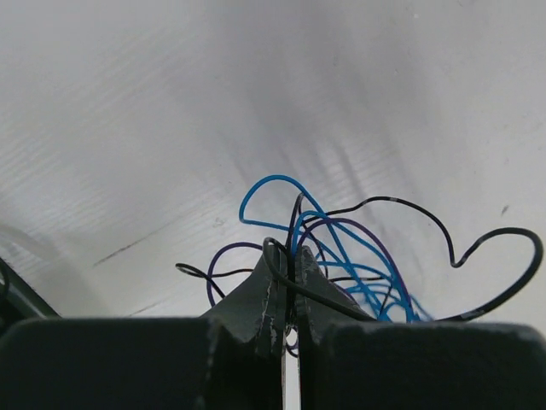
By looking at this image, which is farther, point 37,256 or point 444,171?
point 37,256

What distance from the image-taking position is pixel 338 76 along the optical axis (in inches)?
7.05

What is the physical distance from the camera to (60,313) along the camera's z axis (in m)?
0.24

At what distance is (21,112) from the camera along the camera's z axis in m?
0.19

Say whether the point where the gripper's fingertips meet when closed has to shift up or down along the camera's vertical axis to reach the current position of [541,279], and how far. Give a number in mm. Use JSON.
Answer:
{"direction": "down", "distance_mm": 27}

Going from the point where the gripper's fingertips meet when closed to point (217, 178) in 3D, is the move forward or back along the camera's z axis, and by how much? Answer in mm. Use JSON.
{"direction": "forward", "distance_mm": 52}

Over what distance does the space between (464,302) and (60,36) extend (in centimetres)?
26.7

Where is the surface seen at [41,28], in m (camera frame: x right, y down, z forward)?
(-0.106, -0.081, 0.176)

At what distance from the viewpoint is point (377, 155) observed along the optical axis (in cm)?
19.4

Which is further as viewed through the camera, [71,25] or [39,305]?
[39,305]

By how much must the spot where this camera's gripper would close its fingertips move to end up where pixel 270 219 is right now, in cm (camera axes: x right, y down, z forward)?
(-0.9, -1.2, 6.1)

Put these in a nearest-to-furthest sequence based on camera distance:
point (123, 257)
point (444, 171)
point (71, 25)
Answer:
point (71, 25) < point (444, 171) < point (123, 257)

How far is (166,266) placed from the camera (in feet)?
0.73

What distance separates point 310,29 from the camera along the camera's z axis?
0.563 ft

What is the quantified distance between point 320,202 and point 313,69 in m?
0.07

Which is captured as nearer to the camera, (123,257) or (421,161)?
(421,161)

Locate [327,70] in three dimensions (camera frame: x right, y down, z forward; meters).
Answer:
(0.026, -0.065, 0.178)

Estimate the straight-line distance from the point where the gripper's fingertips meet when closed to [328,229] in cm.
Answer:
6.6

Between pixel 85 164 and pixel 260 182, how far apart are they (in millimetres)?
92

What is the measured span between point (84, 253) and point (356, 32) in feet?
0.62

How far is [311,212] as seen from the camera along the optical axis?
0.675ft

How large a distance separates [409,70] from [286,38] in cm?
6.2

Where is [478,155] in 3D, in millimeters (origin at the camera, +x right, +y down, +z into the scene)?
(111, -26, 192)

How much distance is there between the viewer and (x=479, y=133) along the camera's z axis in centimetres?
18.8

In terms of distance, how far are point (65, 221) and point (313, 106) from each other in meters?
0.15

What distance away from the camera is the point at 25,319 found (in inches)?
9.28

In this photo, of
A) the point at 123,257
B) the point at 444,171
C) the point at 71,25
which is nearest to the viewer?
the point at 71,25
